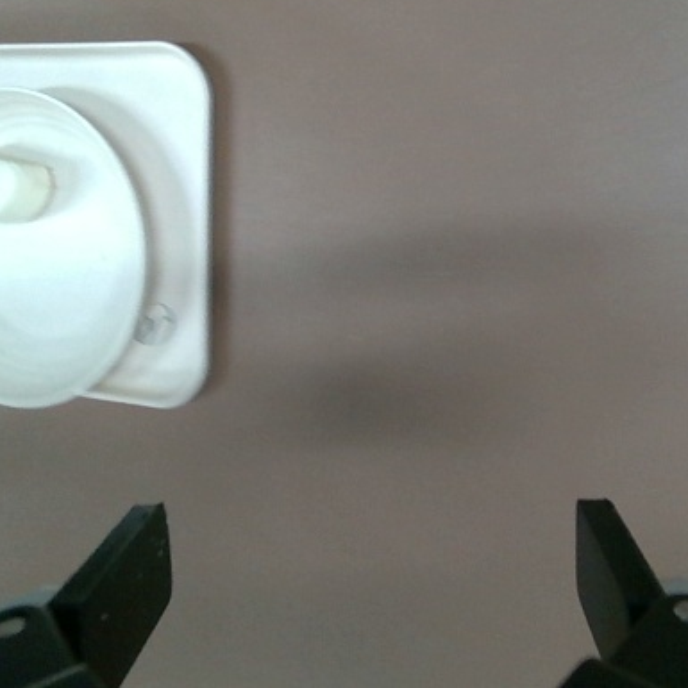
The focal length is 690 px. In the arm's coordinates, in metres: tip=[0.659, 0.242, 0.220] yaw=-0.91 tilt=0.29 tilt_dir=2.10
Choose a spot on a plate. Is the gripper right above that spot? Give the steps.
Plate: pixel (24, 311)
Spot straight below the gripper: (512, 340)
Offset right in the image ≈ -0.321 m
Offset up in the image ≈ 0.008 m
Image right, in the arm's axes = (cos(yaw), sin(yaw)) = (cos(-0.91), sin(-0.91)) = (0.614, -0.790)
Image up, in the arm's axes = (-sin(yaw), cos(yaw)) = (0.790, 0.614)
Move = offset right * image right + offset up * image up = -0.321 * (0.614, -0.790) + 0.008 * (0.790, 0.614) = (-0.191, 0.259) m
Target = tip + move = (0.659, 0.242) + (-0.191, 0.259) = (0.468, 0.501) m
Length of the move = sqrt((-0.191)^2 + 0.259^2) = 0.322 m
Lined up (within 0.02 m)? 0.322 >= 0.02, so no
